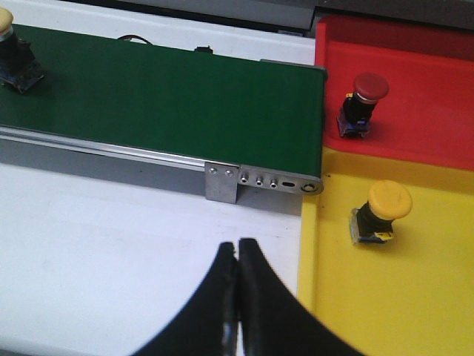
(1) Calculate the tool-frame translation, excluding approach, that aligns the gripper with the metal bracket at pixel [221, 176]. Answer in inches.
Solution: left: 0.7 inches; down: 2.4 inches
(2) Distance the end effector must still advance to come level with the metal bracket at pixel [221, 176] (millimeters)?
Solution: 234 millimeters
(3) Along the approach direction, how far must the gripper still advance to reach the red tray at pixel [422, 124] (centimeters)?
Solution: 36.7 centimeters
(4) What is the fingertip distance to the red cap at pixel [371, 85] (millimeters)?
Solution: 339 millimeters
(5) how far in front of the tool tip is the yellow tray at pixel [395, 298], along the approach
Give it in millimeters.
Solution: 186 millimeters
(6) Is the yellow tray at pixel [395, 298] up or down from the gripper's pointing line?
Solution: down
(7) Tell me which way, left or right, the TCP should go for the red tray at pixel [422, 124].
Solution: right
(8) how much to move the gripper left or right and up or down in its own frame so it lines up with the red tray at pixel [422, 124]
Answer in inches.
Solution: right: 9.3 inches; down: 1.6 inches
